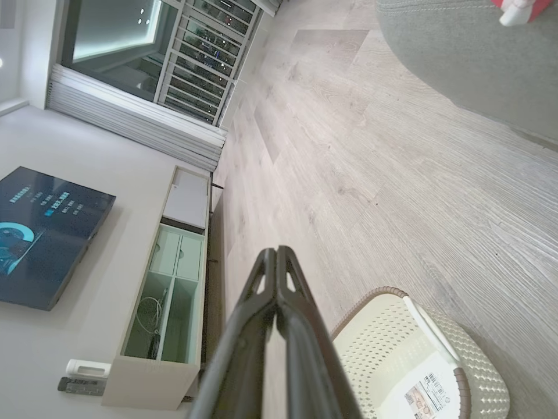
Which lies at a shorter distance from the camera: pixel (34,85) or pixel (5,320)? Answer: pixel (5,320)
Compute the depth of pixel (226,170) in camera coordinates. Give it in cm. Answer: roughly 323 cm
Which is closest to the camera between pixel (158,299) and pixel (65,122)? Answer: pixel (158,299)
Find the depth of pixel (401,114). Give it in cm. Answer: roughly 82 cm
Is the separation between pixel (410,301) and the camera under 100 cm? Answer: yes
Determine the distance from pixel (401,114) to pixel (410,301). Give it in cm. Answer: roughly 58 cm
